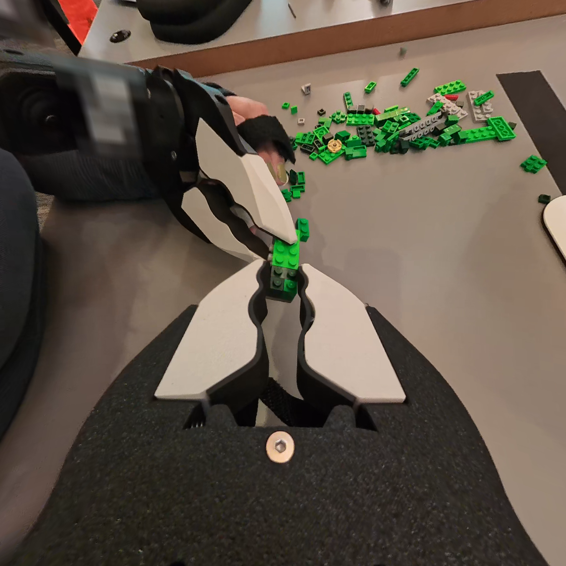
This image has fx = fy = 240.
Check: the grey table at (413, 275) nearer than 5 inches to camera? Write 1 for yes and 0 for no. 0
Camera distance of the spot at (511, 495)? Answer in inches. 6.3 inches
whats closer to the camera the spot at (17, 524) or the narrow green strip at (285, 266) the narrow green strip at (285, 266)
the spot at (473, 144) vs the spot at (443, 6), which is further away the spot at (443, 6)
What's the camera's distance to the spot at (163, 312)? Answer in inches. 9.2 inches
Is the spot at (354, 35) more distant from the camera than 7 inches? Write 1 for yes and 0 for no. 1
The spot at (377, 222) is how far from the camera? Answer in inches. 9.5 inches
